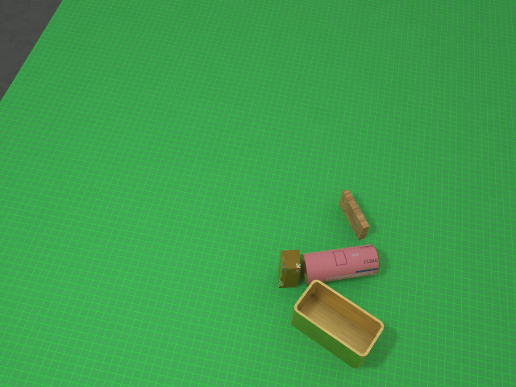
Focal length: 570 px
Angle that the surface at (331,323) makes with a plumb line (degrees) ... 90
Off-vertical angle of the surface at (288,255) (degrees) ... 90
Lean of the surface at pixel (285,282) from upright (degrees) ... 0
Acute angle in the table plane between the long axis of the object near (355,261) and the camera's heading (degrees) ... 77
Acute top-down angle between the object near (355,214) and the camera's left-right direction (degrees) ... 69
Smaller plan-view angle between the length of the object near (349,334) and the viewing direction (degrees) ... 57
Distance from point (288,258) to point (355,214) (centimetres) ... 17.1
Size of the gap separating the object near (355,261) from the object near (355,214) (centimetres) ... 2.7
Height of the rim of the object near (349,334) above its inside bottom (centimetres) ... 5.9
